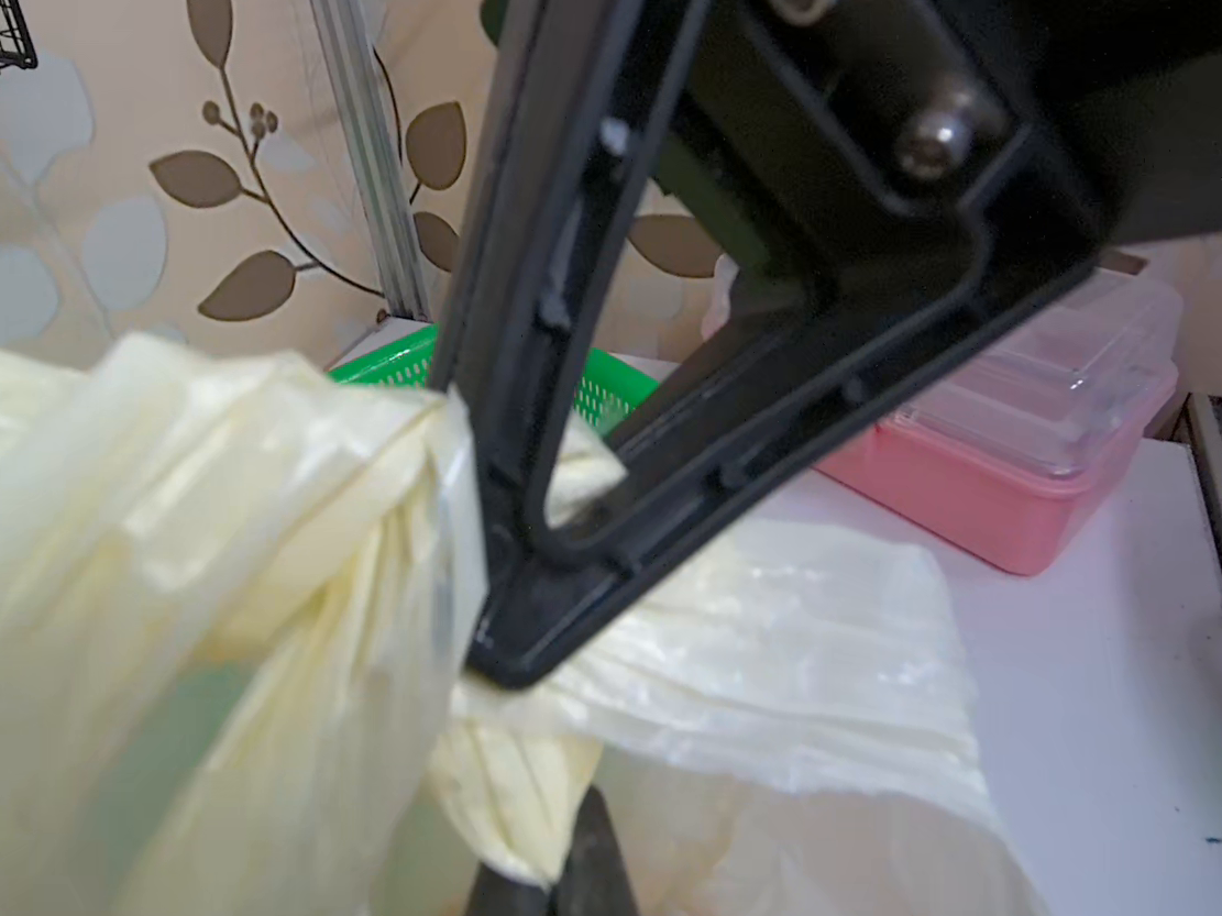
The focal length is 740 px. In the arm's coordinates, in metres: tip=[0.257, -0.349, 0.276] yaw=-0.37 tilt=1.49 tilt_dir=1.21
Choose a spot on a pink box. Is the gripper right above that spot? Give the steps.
Pink box: at (1008, 452)
Going straight down, the gripper lands at: (554, 823)
Offset right in the picture ≈ 0.226 m
Offset up in the picture ≈ 0.277 m
Picture right, in the arm's axes = (cos(yaw), sin(yaw)) = (cos(-0.37), sin(-0.37)) = (0.932, -0.362)
Picture up, in the arm's axes = (-sin(yaw), cos(yaw)) = (0.362, 0.932)
Move = offset right × picture right + offset up × picture up = 0.226 × (0.932, -0.362) + 0.277 × (0.362, 0.932) = (0.311, 0.176) m
Target = tip + move = (0.257, -0.349) + (0.311, 0.176) = (0.568, -0.173) m
Length of the move = √(0.311² + 0.176²) = 0.357 m
Lined up (within 0.02 m)? 0.357 ≥ 0.02, so no
